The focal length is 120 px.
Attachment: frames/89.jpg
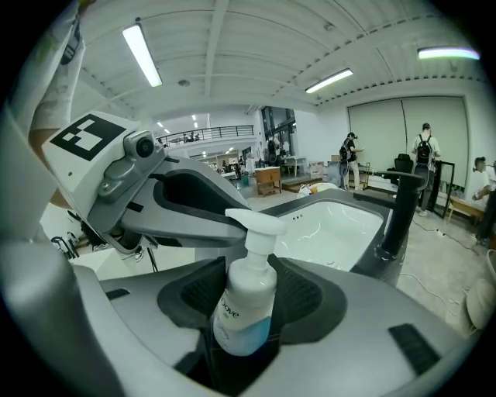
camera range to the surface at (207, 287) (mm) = 68
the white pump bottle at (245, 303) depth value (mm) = 80
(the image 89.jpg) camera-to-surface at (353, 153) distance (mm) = 2613
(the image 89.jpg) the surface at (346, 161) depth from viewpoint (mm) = 2915
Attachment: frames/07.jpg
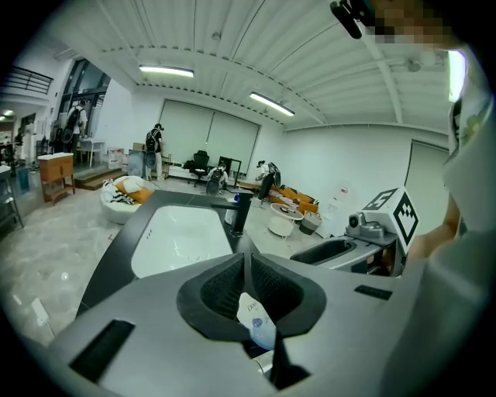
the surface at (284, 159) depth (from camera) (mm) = 4598
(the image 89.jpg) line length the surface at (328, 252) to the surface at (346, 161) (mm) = 3904
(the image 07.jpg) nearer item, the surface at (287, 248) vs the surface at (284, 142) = surface at (287, 248)
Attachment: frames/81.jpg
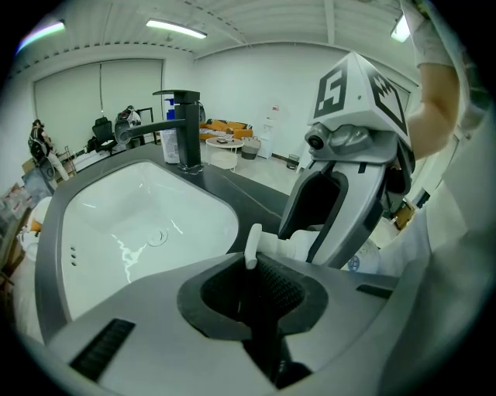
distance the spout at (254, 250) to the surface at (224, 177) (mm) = 211
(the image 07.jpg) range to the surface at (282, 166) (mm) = 4666
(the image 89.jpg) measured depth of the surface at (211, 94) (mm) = 2317
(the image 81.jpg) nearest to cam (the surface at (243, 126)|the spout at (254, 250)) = spout at (254, 250)
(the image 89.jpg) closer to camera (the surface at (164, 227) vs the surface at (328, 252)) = surface at (164, 227)
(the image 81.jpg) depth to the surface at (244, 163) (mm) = 2498
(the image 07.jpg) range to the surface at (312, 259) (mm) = 157
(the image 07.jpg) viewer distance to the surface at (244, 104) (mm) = 3650
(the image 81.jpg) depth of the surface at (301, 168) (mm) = 2588
